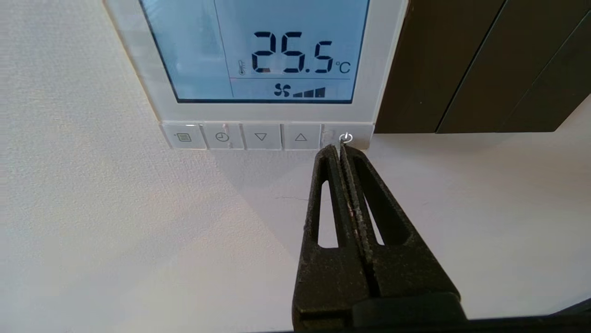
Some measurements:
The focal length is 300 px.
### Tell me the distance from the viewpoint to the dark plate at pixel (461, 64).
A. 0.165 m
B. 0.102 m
B

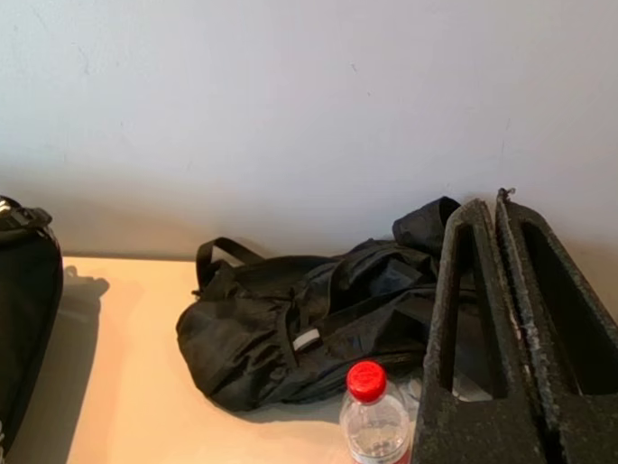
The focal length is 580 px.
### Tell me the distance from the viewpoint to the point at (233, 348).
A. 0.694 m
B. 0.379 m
A

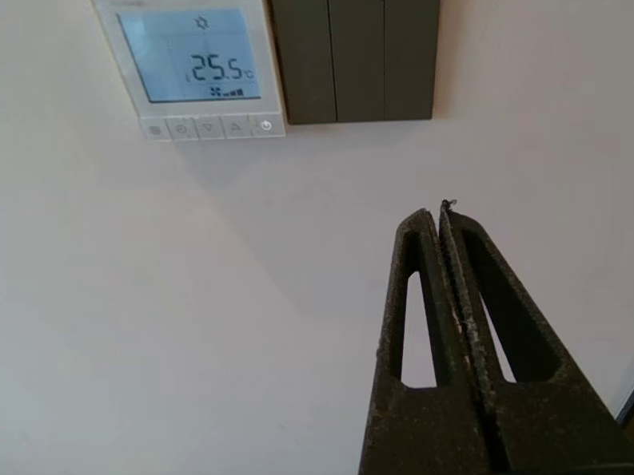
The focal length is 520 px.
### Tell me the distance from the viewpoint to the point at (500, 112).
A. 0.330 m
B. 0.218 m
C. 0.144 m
A

